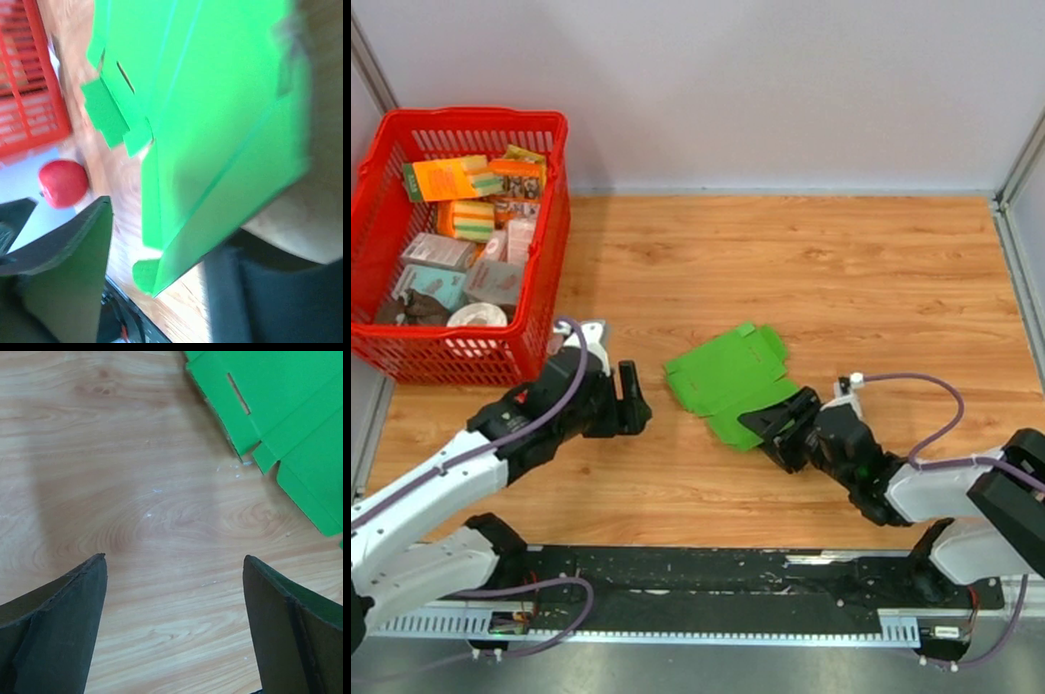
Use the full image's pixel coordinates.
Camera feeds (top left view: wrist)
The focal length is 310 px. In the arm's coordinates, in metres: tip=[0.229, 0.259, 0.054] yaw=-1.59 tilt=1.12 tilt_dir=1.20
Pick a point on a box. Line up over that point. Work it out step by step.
Box: pixel (212, 107)
Going straight down, the gripper lands at: (182, 194)
Error right in the picture ≈ 0.008 m
Error up in the picture ≈ 0.047 m
Picture right, in the arm's axes = (cos(yaw), sin(yaw)) = (cos(-1.59), sin(-1.59)) = (-0.019, -1.000)
Picture up, in the arm's axes = (-sin(yaw), cos(yaw)) = (1.000, -0.019)
Move = error right · picture right + error up · picture up = 0.008 · (-0.019, -1.000) + 0.047 · (1.000, -0.019) = (0.047, -0.009) m
Goal = tip + move = (0.229, 0.259) + (0.047, -0.009) = (0.276, 0.250) m
Length of the move = √(0.047² + (-0.009)²) = 0.048 m
Lined up before moving (within 0.02 m)? 0.048 ≥ 0.02, so no
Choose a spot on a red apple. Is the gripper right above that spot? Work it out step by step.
Red apple: pixel (64, 182)
Going straight down, the gripper lands at: (182, 194)
Error right in the picture ≈ -0.286 m
Error up in the picture ≈ -0.161 m (measured parallel to the ground, though from here the point appears above the landing spot)
Picture right, in the arm's axes = (cos(yaw), sin(yaw)) = (cos(-1.59), sin(-1.59)) = (-0.019, -1.000)
Picture up, in the arm's axes = (-sin(yaw), cos(yaw)) = (1.000, -0.019)
Move = error right · picture right + error up · picture up = -0.286 · (-0.019, -1.000) + (-0.161) · (1.000, -0.019) = (-0.156, 0.289) m
Goal = tip + move = (0.229, 0.259) + (-0.156, 0.289) = (0.073, 0.548) m
Length of the move = √((-0.156)² + 0.289²) = 0.328 m
Lined up (within 0.02 m)? 0.328 ≥ 0.02, so no
